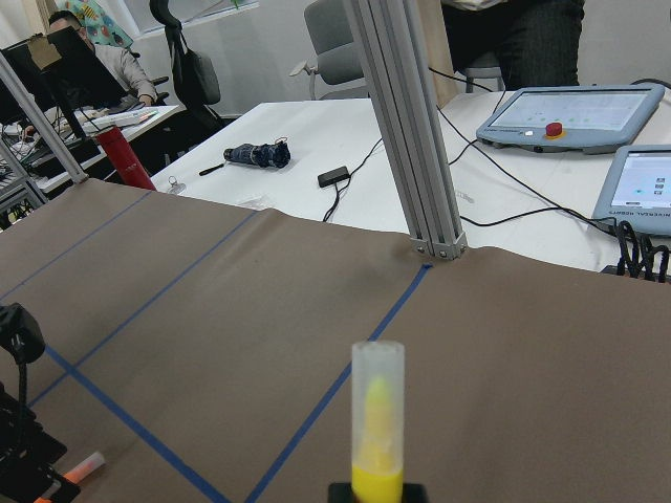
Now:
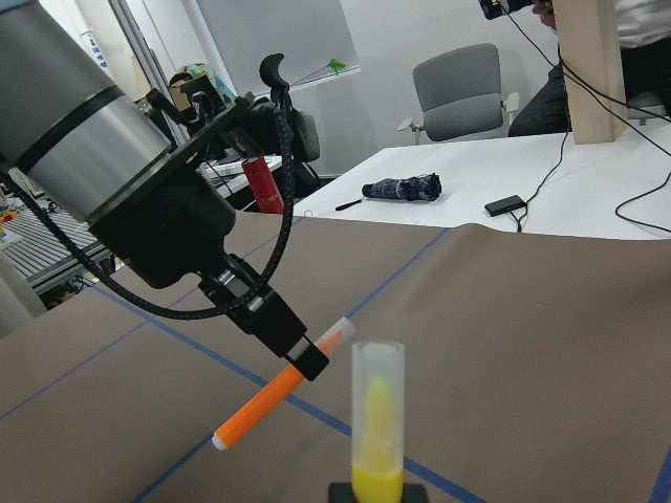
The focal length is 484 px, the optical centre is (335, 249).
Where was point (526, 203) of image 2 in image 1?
[350, 175]
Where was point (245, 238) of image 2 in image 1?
[96, 213]
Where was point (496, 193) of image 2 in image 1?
[334, 161]
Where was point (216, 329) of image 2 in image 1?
[46, 313]
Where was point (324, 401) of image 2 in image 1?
[107, 382]
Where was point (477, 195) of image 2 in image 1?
[319, 163]
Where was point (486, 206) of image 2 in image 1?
[319, 177]
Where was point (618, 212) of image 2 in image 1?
hidden
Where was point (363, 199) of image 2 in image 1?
[225, 163]
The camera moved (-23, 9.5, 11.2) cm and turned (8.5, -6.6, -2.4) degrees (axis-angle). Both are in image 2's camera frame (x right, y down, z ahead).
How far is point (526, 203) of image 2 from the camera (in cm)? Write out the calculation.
In image 1: (350, 175)
Lens distortion: small
Corrected for the turn = (350, 175) rotated by (-8.5, 6.6, 2.4) degrees = (407, 249)
Parallax in x = 407 - 526 = -119 px
Pixels from centre = 407 - 335 = 72 px
Depth = (focal length × move right - pixels from centre × move ahead) / parallax = (484 × (-23) - 72 × 11.2) / (-119) = (-11132 - 806.4) / (-119) = -11938.4 / (-119) = 100.3 cm
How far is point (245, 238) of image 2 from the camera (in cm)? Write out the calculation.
In image 1: (96, 213)
Lens distortion: small
Corrected for the turn = (96, 213) rotated by (-8.5, 6.6, 2.4) degrees = (162, 277)
Parallax in x = 162 - 245 = -83 px
Pixels from centre = 162 - 335 = -173 px
Depth = (focal length × move right - pixels from centre × move ahead) / parallax = (484 × (-23) - (-173) × 11.2) / (-83) = (-11132 - (-1937.6)) / (-83) = -9194.4 / (-83) = 110.8 cm
